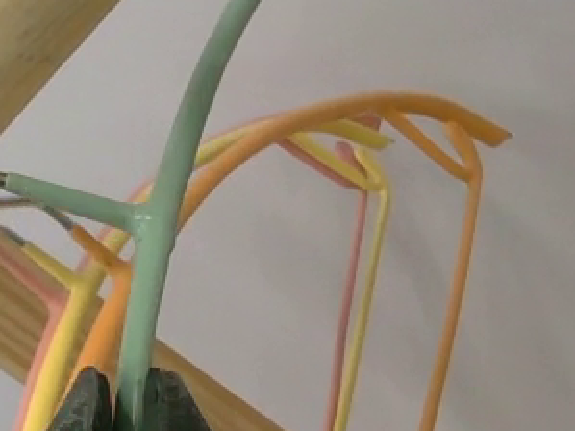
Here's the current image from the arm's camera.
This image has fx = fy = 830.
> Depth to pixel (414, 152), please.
Pixel (414, 152) sits about 48.0 centimetres away.
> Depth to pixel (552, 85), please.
Pixel (552, 85) sits about 45.7 centimetres away.
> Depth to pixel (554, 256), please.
Pixel (554, 256) sits about 50.4 centimetres away.
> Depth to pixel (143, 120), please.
Pixel (143, 120) sits about 49.4 centimetres away.
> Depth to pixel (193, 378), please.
Pixel (193, 378) sits about 36.2 centimetres away.
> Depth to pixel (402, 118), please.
Pixel (402, 118) sits about 46.7 centimetres away.
